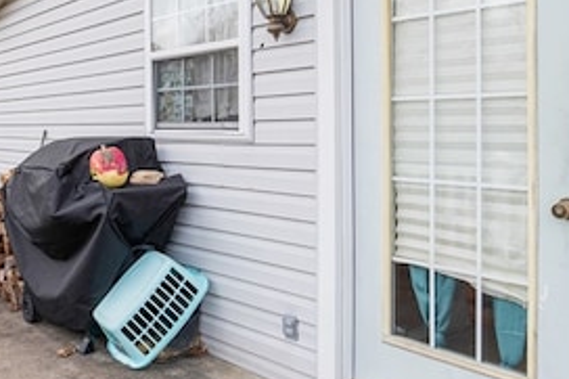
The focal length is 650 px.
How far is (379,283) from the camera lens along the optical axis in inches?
119

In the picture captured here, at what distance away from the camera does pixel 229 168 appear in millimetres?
3598

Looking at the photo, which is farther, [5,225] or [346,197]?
[5,225]

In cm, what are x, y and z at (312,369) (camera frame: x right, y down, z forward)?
(10, 83, 323)

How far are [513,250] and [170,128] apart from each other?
2.13 m

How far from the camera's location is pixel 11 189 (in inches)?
157

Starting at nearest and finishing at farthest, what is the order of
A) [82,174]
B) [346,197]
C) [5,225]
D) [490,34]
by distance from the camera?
[490,34] < [346,197] < [82,174] < [5,225]

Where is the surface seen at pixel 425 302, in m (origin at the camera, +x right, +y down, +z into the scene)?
(0.55, 0.45, 2.90)

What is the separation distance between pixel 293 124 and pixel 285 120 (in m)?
0.06

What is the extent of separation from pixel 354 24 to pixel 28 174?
2204mm

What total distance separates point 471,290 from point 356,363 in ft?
2.24

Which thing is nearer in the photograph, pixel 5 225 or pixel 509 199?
pixel 509 199

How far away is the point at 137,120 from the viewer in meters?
4.28

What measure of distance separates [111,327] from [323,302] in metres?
1.12

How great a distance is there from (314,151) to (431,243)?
2.16 ft

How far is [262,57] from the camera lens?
3351mm

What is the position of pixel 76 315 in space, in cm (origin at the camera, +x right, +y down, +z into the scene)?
(-119, 71, 361)

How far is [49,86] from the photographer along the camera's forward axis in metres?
5.30

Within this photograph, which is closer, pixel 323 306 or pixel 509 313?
pixel 509 313

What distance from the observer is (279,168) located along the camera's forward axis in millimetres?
3314

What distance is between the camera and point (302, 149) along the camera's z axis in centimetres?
319

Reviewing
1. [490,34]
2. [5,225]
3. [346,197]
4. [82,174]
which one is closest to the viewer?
[490,34]

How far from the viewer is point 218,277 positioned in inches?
146
